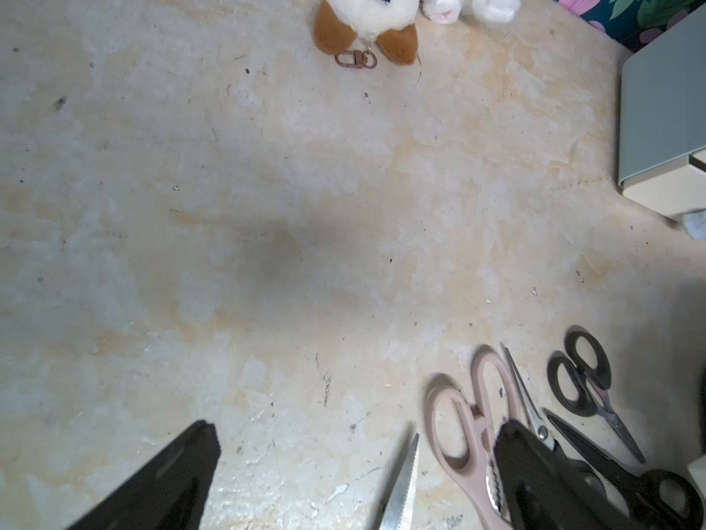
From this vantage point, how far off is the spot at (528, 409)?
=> The spot at (528, 409) sits about 21 cm away.
